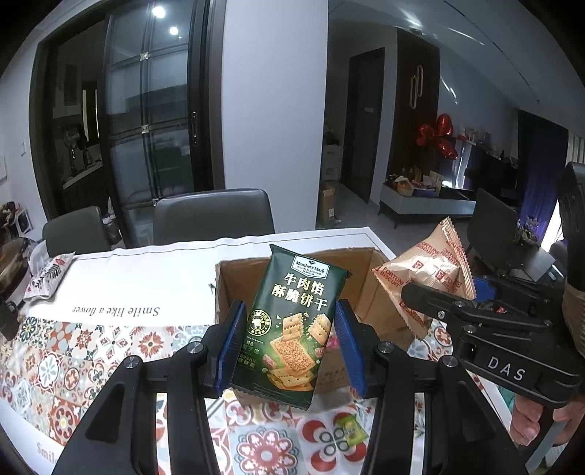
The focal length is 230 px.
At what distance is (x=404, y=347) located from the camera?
0.235 metres

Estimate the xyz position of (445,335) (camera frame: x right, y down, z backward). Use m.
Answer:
(0.311, 0.173, -0.347)

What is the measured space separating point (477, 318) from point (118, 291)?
0.610 m

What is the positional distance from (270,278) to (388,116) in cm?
265.3

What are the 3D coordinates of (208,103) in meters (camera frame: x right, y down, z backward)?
(-0.448, -0.795, -0.986)

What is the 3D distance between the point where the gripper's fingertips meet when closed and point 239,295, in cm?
20.4

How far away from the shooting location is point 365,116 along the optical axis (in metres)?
2.521

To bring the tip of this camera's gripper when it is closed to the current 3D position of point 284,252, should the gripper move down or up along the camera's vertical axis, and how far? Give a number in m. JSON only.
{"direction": "up", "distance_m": 0.032}

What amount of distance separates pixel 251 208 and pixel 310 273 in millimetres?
559

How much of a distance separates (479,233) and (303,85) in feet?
4.707

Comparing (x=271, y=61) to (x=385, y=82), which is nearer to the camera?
(x=271, y=61)

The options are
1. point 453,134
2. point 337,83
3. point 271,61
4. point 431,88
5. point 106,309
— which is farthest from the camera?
point 337,83

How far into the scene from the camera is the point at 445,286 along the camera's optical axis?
0.449 feet

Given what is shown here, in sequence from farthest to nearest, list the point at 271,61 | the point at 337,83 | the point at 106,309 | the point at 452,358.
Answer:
the point at 337,83, the point at 271,61, the point at 106,309, the point at 452,358

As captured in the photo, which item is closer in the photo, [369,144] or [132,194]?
[132,194]

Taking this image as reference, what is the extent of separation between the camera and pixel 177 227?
0.612 metres

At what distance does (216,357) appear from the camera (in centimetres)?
7.4

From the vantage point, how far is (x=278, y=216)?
147.4 cm

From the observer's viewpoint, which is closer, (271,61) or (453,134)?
(271,61)

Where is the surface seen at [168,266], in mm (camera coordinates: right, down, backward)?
(-305, 46, -503)

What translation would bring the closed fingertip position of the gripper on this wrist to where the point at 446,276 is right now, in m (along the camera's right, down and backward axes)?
(0.117, -0.014, -0.007)

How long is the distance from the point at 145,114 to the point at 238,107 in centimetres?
60.2

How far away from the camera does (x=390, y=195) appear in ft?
7.255

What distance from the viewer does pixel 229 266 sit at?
28.4cm

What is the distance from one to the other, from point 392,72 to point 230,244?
8.314ft

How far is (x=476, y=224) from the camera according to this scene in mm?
1110

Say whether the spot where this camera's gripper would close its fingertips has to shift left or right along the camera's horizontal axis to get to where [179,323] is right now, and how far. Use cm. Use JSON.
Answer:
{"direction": "left", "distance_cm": 20.6}
